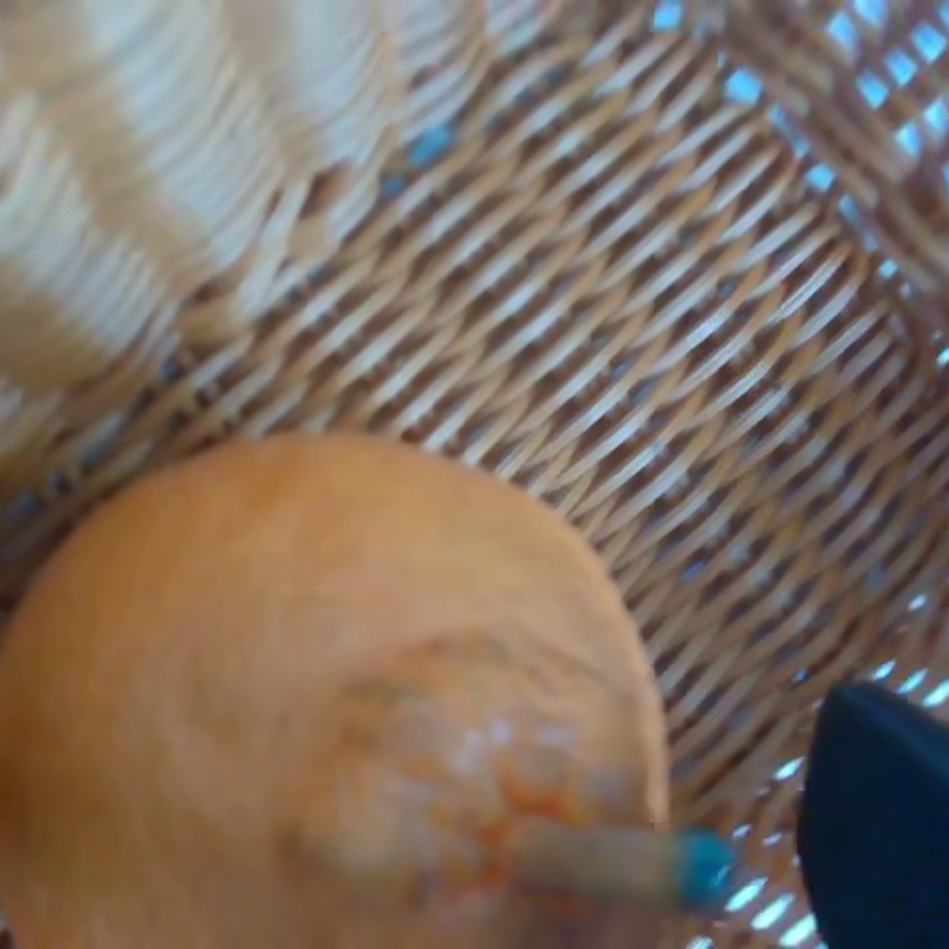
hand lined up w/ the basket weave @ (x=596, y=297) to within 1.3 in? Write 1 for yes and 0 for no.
0
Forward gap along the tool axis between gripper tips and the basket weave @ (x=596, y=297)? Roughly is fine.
About 8 cm
